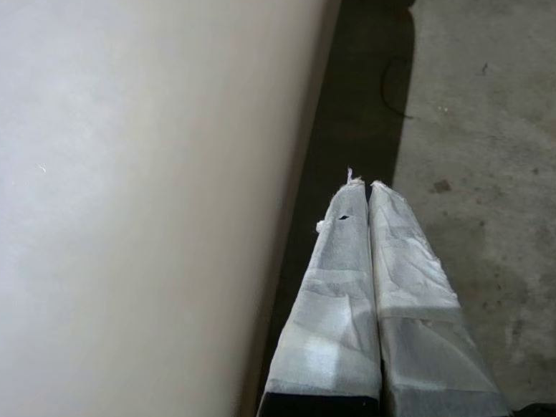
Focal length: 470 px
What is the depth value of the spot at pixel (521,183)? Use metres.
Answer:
about 0.64 metres
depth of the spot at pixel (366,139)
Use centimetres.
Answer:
about 67 centimetres
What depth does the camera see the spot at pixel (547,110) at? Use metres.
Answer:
about 0.66 metres
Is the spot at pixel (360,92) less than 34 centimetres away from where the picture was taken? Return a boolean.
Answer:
false
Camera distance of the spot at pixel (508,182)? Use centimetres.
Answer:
about 64 centimetres
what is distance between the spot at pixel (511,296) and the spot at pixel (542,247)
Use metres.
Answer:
about 0.09 metres
